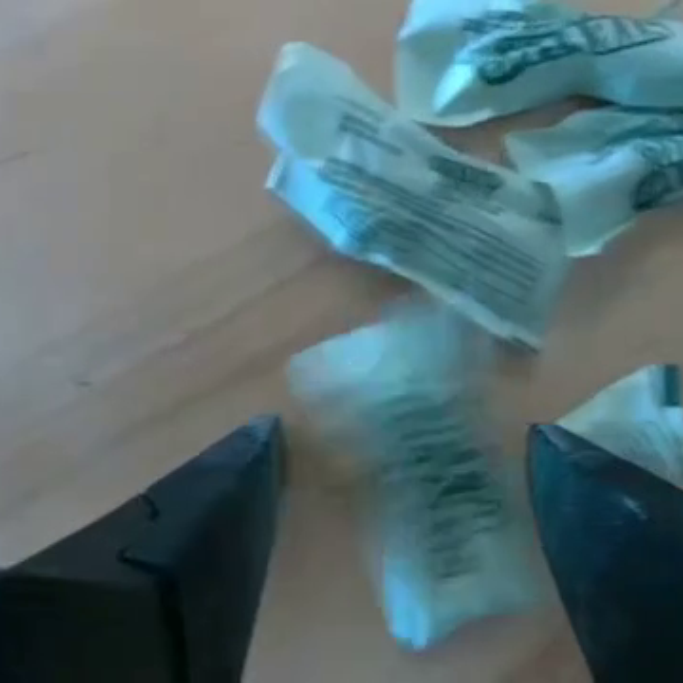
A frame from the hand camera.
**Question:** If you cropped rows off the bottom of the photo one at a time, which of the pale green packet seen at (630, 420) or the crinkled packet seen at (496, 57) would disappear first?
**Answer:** The pale green packet

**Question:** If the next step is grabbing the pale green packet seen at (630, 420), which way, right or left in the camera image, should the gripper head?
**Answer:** Right

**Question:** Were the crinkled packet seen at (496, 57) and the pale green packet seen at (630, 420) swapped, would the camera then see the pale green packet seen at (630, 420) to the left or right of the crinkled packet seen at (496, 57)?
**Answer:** Left

